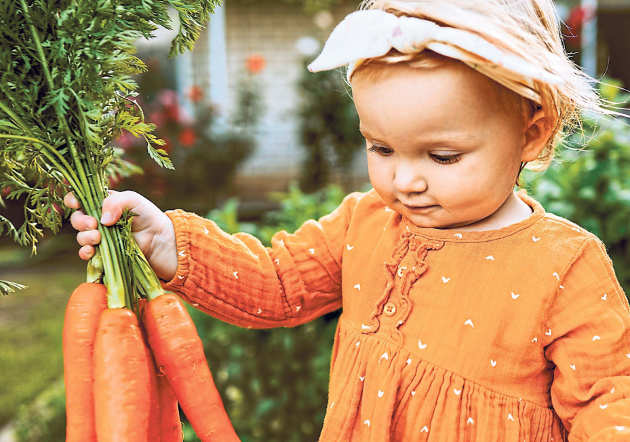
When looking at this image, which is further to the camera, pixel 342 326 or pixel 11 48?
pixel 342 326

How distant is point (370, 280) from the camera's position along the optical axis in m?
1.33

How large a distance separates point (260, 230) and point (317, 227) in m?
1.10

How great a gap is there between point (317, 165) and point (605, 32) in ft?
19.9

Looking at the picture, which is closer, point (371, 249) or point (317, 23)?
point (371, 249)

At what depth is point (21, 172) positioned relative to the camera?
3.93 feet

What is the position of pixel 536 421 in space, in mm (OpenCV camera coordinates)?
(424, 383, 1198)

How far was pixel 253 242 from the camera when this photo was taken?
1.41m

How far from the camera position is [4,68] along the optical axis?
101 centimetres

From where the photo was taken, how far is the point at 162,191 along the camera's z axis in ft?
19.6

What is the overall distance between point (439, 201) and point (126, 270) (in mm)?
594

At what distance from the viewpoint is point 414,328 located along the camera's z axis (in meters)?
1.23

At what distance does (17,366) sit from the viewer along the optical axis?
172 inches

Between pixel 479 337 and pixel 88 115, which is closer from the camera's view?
pixel 88 115

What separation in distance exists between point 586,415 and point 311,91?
23.3ft

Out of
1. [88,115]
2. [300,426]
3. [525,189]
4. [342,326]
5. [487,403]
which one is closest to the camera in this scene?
[88,115]

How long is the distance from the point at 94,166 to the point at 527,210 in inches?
34.4

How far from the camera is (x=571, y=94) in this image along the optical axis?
1.19m

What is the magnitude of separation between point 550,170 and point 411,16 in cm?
185

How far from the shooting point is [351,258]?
1387 millimetres

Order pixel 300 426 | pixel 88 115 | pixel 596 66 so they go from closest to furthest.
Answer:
pixel 88 115, pixel 300 426, pixel 596 66

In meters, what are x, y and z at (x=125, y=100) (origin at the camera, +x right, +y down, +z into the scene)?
(-0.34, -0.22, 1.09)

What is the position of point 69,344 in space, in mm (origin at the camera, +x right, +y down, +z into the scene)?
(-476, 239, 1178)
